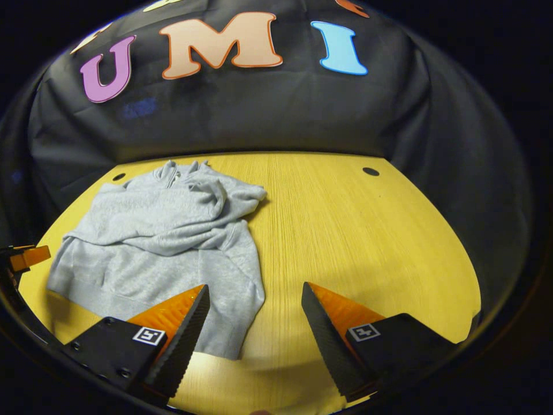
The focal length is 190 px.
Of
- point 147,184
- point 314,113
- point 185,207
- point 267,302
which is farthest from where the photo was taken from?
point 314,113

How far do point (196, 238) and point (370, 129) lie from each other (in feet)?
2.148

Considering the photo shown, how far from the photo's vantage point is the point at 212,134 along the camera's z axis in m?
0.534

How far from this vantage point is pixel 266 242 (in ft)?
0.953

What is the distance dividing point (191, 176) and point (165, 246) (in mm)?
237

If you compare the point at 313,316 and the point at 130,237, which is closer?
the point at 313,316

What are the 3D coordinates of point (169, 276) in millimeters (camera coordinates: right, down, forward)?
(-148, 111, 212)

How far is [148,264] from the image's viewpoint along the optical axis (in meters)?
0.220

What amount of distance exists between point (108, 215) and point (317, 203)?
0.451 meters

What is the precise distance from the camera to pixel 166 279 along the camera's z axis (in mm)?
207

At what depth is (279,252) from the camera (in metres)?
0.275

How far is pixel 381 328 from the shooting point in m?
0.064

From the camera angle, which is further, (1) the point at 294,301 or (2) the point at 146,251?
(2) the point at 146,251

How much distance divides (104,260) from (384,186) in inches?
26.09

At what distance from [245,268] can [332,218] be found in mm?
195

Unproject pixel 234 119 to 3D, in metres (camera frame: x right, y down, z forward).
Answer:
(-0.124, -0.314, 0.509)

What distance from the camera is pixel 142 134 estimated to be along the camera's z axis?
483mm

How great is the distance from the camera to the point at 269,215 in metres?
0.345

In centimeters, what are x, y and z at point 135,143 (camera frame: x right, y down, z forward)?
(-51.6, -28.2, 50.1)

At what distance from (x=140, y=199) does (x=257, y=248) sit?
0.271 meters

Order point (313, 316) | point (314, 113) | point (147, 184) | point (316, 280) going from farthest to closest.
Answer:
point (314, 113), point (147, 184), point (316, 280), point (313, 316)

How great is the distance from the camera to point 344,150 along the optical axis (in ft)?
1.974

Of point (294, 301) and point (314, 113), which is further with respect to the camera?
point (314, 113)
